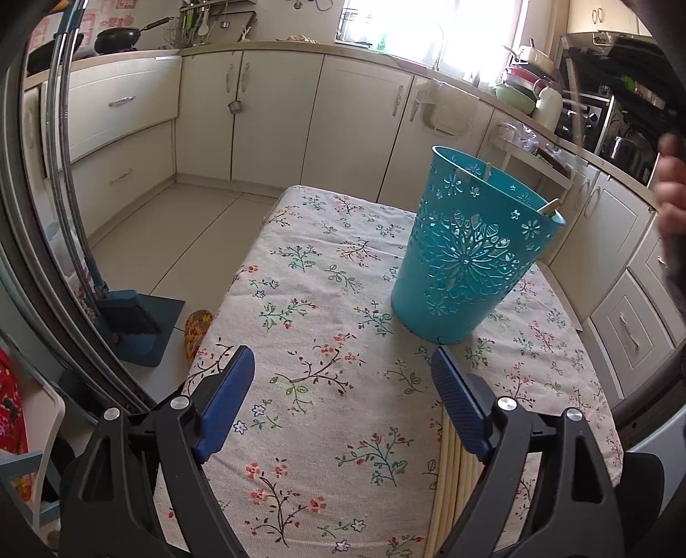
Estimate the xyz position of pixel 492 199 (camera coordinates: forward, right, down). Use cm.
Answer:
(14.1, 9.5, -5.0)

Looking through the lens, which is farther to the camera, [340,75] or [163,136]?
[163,136]

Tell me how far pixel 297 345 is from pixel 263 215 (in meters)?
1.040

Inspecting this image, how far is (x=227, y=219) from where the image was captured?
1.065 m

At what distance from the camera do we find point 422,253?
0.681 feet

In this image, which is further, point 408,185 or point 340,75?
point 408,185

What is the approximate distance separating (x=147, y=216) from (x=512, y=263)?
1.342 meters

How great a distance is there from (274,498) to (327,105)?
1171 mm

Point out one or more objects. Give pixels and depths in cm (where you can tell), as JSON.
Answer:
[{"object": "utensils", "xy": [551, 206]}, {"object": "bamboo mat", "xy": [450, 481], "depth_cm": 13.6}]

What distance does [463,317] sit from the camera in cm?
21.1

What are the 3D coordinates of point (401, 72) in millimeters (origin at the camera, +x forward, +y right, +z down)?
(787, 239, -816)

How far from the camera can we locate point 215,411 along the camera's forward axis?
0.072 meters

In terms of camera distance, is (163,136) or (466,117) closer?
(466,117)

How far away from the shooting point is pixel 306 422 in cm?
16.1

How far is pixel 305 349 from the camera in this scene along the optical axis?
208 millimetres

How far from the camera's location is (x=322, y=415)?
167 mm

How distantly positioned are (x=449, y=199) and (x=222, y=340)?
0.658 feet

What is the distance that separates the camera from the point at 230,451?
0.427 ft
